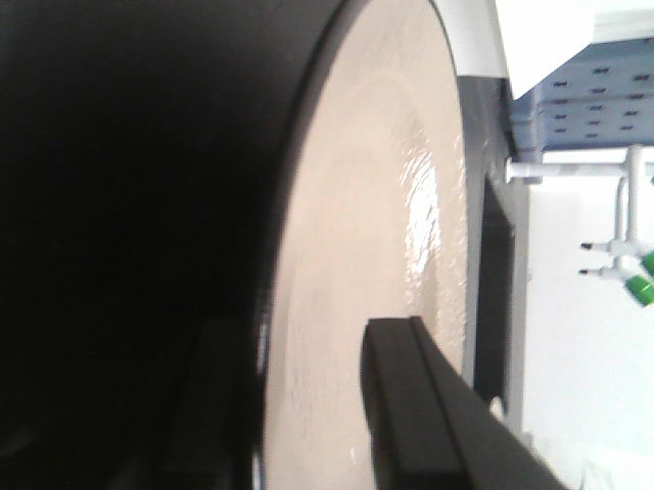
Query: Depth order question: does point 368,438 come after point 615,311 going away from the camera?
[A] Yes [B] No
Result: B
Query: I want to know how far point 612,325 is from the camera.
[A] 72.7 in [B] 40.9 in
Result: B
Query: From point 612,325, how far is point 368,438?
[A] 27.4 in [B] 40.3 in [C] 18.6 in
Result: B
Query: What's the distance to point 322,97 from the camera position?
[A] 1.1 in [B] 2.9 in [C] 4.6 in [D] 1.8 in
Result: C
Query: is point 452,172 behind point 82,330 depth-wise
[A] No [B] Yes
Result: B
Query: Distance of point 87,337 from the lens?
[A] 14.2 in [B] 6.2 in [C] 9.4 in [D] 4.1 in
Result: D
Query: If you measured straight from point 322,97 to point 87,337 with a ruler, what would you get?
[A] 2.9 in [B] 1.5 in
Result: A
